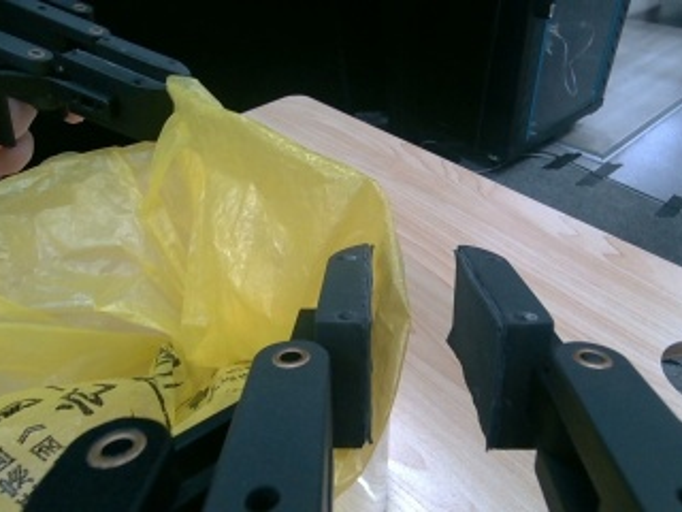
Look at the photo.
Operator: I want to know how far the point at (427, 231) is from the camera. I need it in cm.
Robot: 39.0
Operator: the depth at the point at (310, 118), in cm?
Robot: 57.7
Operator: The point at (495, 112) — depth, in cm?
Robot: 138.7
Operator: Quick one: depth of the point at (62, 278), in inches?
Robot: 7.1
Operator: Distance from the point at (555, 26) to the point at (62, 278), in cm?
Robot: 155.1
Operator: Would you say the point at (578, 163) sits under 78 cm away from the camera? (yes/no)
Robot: No.
